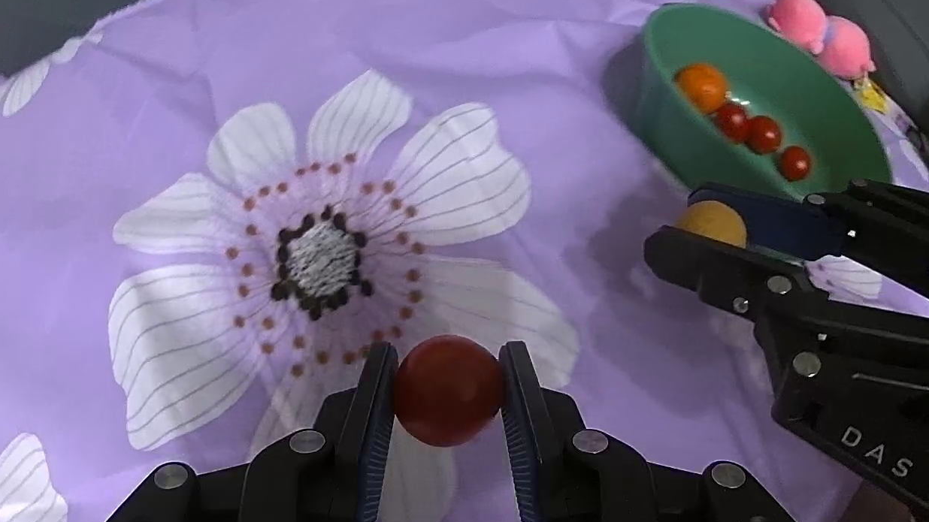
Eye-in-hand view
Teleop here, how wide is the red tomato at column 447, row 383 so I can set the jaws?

1.0 inches

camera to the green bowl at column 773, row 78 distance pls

11.7 inches

